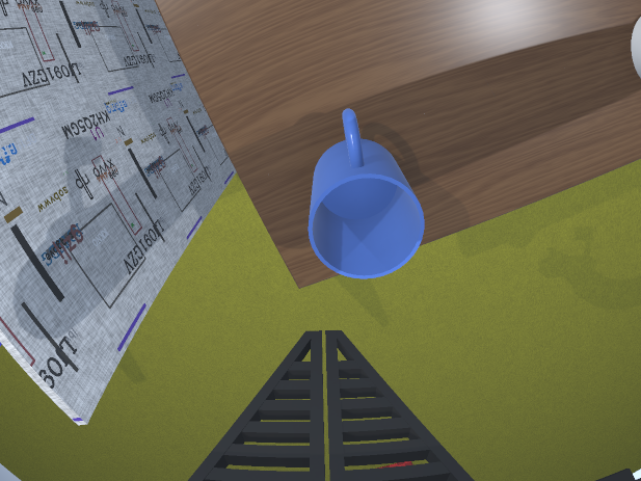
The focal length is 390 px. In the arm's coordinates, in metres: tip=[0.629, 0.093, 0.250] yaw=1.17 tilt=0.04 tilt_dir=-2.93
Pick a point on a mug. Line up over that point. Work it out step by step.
Mug: at (363, 209)
Going straight down, the gripper lands at: (326, 140)
Offset right in the image ≈ 0.035 m
Offset up in the image ≈ -0.068 m
Image right, in the arm's axes = (cos(yaw), sin(yaw)) = (cos(1.17), sin(1.17)) = (0.390, 0.921)
Image up, in the arm's axes = (-sin(yaw), cos(yaw)) = (-0.921, 0.390)
Move = offset right · image right + offset up · image up = 0.035 · (0.390, 0.921) + (-0.068) · (-0.921, 0.390) = (0.076, 0.006) m
Goal = tip + move = (0.629, 0.093) + (0.076, 0.006) = (0.705, 0.099) m
Length of the move = √(0.076² + 0.006²) = 0.076 m
Lined up before the move (within 0.02 m)? 0.076 ≥ 0.02, so no
